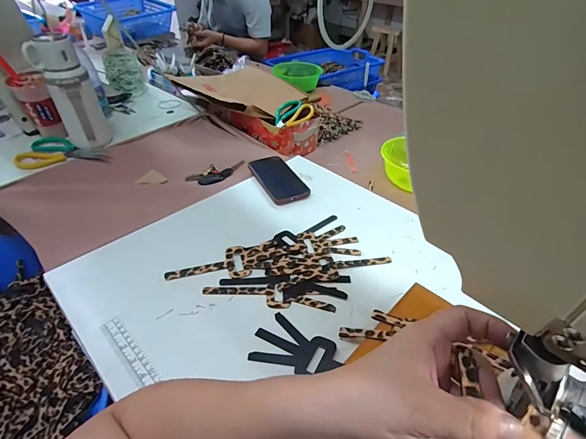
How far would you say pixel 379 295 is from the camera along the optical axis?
0.476 meters

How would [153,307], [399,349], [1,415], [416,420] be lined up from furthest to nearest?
[1,415], [153,307], [399,349], [416,420]

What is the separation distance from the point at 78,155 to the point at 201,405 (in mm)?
705

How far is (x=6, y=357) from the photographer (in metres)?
0.666

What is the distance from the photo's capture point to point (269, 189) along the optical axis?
0.660 metres

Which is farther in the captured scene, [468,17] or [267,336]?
[267,336]

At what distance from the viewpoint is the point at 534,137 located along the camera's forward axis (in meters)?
0.109

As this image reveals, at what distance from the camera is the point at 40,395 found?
0.642 metres

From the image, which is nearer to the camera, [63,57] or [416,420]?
[416,420]

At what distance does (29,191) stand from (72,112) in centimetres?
18.0

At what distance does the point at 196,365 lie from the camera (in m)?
0.396

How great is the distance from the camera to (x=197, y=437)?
0.233 meters

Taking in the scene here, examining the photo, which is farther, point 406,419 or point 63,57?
point 63,57

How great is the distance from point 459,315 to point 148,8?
254.2cm

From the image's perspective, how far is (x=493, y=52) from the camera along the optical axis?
96mm

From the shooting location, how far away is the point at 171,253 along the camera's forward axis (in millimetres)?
557

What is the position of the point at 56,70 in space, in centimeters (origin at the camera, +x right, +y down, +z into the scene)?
(-45.0, -28.4, 66.9)

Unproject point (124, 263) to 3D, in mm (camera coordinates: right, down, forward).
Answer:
(-251, 67, 511)

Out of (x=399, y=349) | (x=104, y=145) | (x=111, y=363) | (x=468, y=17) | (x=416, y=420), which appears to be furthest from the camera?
(x=104, y=145)

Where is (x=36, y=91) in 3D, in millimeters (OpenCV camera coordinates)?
(-543, -270, 743)

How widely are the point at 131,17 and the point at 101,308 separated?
1.983 meters

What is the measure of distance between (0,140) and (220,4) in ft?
4.224

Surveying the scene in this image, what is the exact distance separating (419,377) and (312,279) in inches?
12.16
